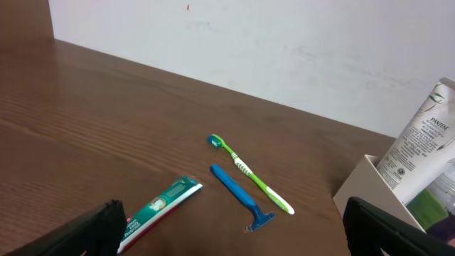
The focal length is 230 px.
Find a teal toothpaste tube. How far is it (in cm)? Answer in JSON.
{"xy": [185, 187], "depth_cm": 29.5}
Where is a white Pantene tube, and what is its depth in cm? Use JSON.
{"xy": [417, 156], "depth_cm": 25.3}
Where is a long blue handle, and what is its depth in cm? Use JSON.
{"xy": [225, 178], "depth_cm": 32.6}
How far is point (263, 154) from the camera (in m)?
0.413
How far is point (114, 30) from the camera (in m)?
0.585
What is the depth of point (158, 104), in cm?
47.0
